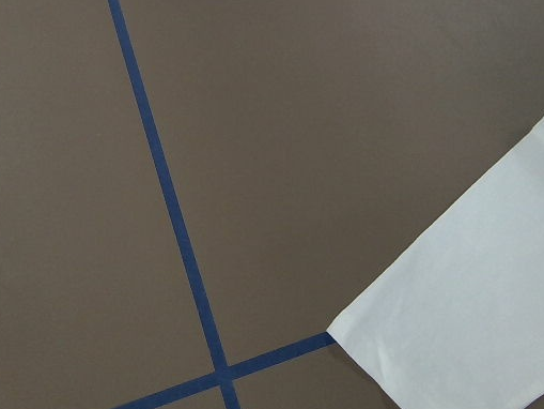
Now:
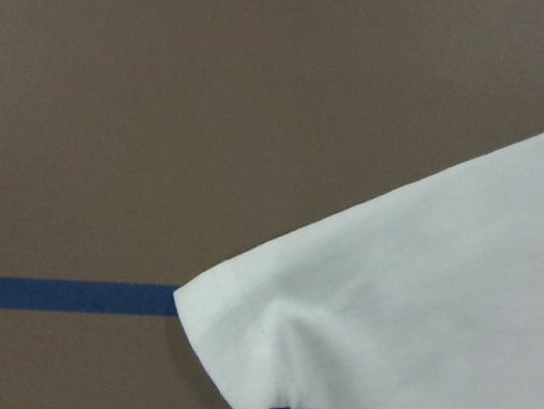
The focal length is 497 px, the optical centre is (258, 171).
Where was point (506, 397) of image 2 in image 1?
[478, 321]
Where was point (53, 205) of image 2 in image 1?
[262, 318]
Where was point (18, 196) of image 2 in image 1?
[246, 320]
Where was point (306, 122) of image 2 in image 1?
[349, 239]
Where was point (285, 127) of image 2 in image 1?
[342, 245]
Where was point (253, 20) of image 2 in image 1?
[308, 204]
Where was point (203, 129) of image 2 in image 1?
[308, 260]
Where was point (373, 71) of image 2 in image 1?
[367, 205]
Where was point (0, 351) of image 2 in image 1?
[269, 387]
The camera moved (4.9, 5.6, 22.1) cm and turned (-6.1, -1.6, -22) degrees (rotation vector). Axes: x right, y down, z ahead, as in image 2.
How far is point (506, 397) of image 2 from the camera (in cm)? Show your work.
Match in image 1: (478, 321)
Lens distortion: small
With the camera's turn undone = (478, 321) rotated by (6.1, 1.6, 22) degrees = (426, 339)
Disparity in x = 426 - 506 = -80 px
Pixels from centre = 426 - 258 = 168 px
Depth = (focal length · move right - pixels from centre · move ahead) / disparity = (497 · 4.9 - 168 · 22.1) / (-80) = (2435.3 - 3712.8) / (-80) = -1277.5 / (-80) = 16.0 cm
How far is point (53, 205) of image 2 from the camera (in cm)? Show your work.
Match in image 1: (262, 318)
Lens distortion: small
With the camera's turn undone = (262, 318) rotated by (6.1, 1.6, 22) degrees = (231, 257)
Disparity in x = 231 - 53 = 178 px
Pixels from centre = 231 - 258 = -27 px
Depth = (focal length · move right - pixels from centre · move ahead) / disparity = (497 · 4.9 - (-27) · 22.1) / 178 = (2435.3 - (-596.7)) / 178 = 3032 / 178 = 17.0 cm
